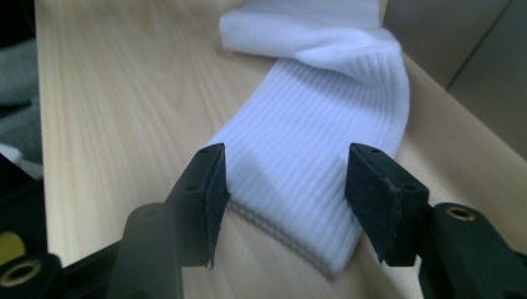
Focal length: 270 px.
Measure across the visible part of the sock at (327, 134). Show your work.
True size ~ 7.6 cm
Opposite edges: (226, 125), (399, 141)
Apparent size = sqrt((399 - 226)**2 + (141 - 125)**2) = 174 px
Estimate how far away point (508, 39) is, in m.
0.09
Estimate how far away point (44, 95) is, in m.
0.15
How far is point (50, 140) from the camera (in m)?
0.14
